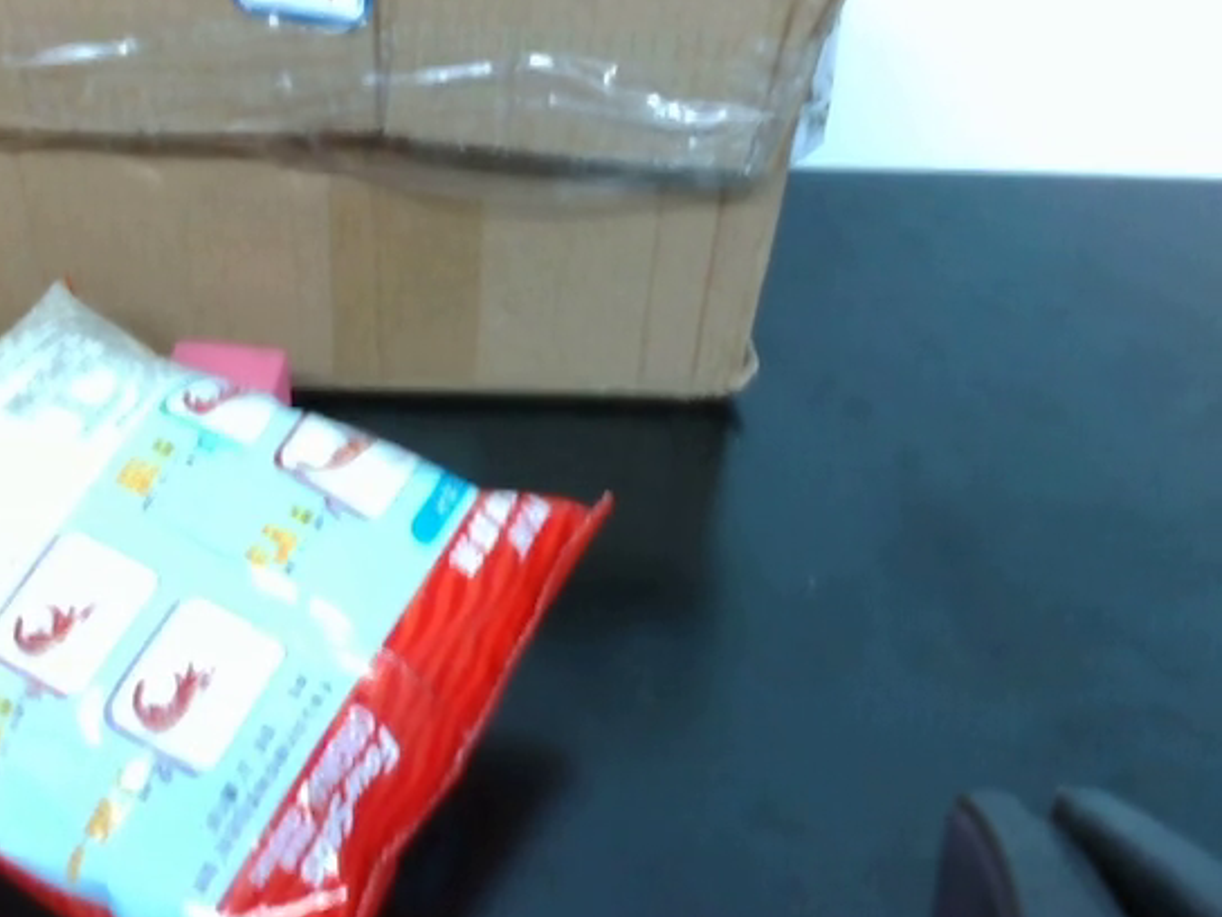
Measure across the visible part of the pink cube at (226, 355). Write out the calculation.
True size ≈ 3.7 cm
Edges: (188, 342), (287, 378)
Size in pixels = √((287 − 188)² + (378 − 342)²) = 105 px
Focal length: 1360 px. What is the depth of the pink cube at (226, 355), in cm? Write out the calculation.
Depth = focal length × true size / size in pixels = 1360 × 3.7 / 105 = 47.9 cm
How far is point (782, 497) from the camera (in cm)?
49.0
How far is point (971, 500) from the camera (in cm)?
49.6
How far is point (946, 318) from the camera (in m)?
0.582
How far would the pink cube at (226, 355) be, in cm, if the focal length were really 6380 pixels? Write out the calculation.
Depth = focal length × true size / size in pixels = 6380 × 3.7 / 105 = 224.8 cm
